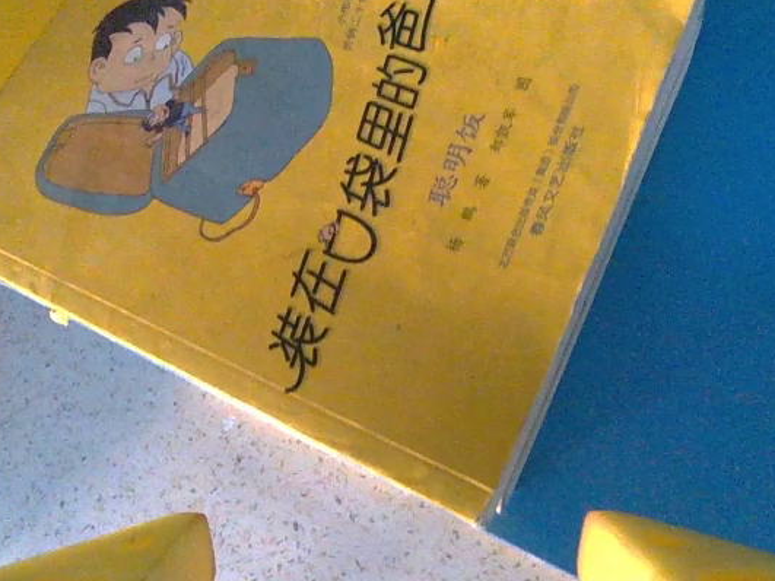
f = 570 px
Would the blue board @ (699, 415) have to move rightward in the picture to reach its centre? no
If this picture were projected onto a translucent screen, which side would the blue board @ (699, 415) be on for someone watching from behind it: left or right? left
